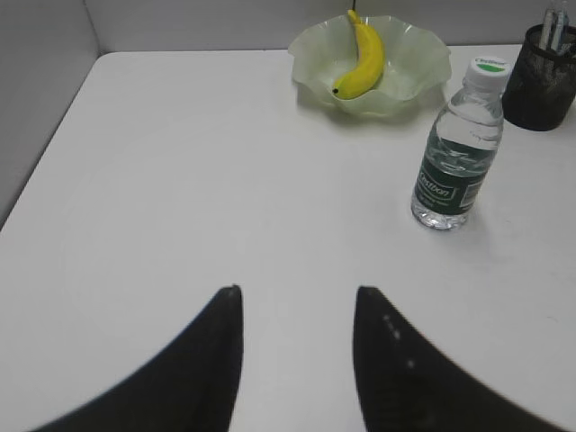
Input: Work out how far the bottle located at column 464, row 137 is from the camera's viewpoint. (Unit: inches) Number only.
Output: 14.1
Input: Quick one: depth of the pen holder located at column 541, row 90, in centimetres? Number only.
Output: 51.8
